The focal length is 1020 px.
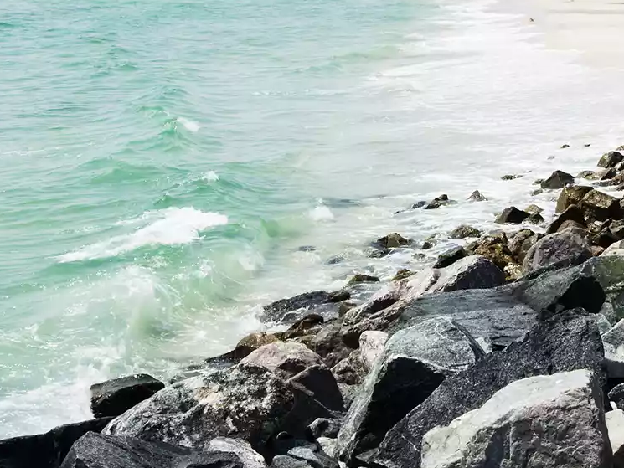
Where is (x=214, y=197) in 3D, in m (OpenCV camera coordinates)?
(-1.20, -0.47, 13.01)

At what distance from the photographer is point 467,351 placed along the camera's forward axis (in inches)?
211

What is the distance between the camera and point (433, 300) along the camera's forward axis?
6725 millimetres

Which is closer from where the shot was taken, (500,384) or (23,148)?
(500,384)

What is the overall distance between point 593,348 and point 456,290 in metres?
2.20

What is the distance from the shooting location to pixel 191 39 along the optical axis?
3504cm

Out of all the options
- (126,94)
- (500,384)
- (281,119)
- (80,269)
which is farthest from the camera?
(126,94)

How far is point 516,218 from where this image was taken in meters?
10.4

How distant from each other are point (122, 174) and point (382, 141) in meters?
4.02

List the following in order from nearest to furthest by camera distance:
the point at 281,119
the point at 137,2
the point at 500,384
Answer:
the point at 500,384
the point at 281,119
the point at 137,2

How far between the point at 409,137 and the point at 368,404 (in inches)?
441

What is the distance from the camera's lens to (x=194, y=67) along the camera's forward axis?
27.3 meters

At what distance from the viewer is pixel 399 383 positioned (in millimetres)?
5178

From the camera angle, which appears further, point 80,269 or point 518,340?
point 80,269

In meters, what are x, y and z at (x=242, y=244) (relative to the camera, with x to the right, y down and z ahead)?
(-0.73, 0.10, 11.08)

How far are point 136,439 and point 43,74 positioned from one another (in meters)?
22.9

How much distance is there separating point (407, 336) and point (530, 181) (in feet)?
24.7

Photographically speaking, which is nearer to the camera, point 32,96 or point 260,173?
point 260,173

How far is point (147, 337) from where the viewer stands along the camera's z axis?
869cm

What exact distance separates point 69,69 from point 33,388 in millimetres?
20905

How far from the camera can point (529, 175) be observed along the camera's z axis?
509 inches

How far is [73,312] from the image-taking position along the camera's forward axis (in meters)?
9.23

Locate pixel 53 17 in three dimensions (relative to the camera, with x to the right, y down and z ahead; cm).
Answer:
(-1195, -1011, 4853)
